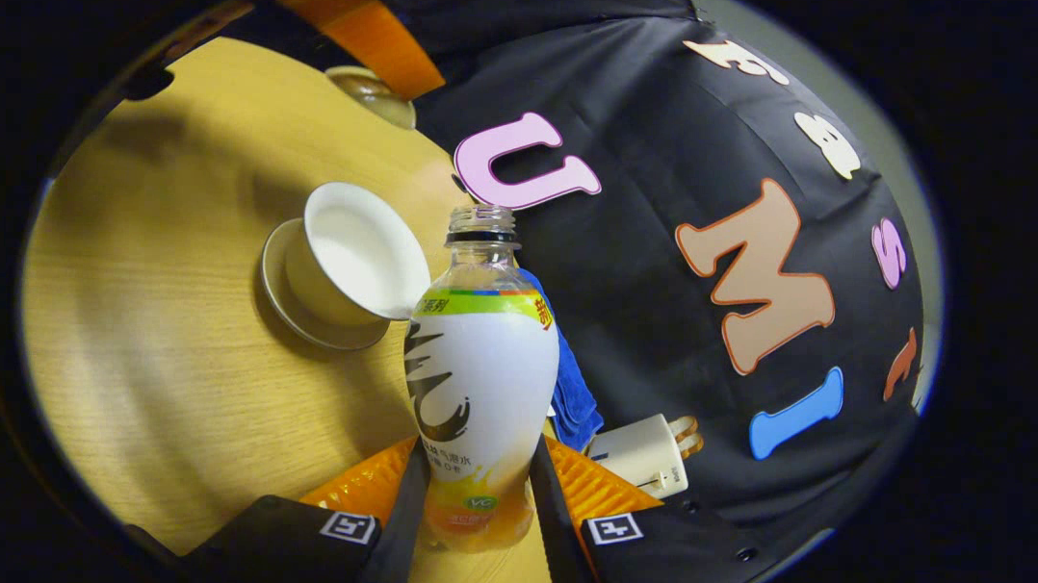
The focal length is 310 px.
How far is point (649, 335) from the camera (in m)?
0.588
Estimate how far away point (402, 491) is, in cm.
9.0
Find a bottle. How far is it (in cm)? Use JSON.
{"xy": [480, 347], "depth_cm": 9.6}
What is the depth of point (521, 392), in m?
0.100
